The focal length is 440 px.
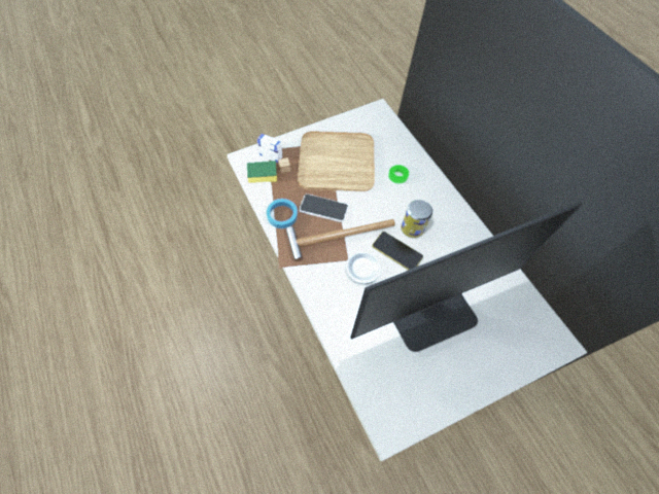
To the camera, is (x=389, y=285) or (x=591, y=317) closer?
(x=389, y=285)

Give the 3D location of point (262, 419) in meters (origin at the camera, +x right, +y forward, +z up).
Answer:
(-0.296, 1.904, -0.752)

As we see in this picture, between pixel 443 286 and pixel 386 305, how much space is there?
0.16 m

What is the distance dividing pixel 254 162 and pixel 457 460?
1.47m

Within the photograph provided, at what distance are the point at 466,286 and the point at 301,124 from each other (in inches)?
74.41

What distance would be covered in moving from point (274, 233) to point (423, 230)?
45.6 centimetres

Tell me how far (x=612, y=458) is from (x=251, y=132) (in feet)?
7.92

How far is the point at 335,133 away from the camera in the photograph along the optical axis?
158.1 cm

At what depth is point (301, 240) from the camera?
133.7cm

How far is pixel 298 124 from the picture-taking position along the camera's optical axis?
2763 mm

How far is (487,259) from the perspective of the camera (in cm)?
104.4

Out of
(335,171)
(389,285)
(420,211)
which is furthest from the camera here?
(335,171)

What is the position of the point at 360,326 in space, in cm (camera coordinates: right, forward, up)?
(7.4, 106.9, -19.1)

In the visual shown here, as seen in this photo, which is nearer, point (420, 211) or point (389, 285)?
point (389, 285)

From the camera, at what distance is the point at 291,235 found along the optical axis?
1343 mm

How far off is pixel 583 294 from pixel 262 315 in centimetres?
134.2

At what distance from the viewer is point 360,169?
151.1cm

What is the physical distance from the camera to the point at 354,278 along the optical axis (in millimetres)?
1294

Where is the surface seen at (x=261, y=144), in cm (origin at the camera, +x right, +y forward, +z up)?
(-23.2, 146.9, 34.6)

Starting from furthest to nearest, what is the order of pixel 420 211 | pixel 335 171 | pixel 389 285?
1. pixel 335 171
2. pixel 420 211
3. pixel 389 285

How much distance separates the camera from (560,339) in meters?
1.26

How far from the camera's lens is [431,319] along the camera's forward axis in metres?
1.25
